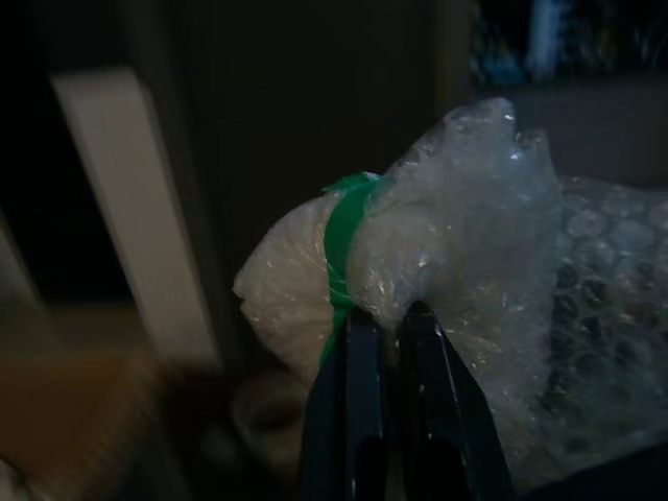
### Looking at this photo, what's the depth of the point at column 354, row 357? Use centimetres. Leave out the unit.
8.1

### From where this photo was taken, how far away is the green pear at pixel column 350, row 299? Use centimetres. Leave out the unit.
No green pear visible

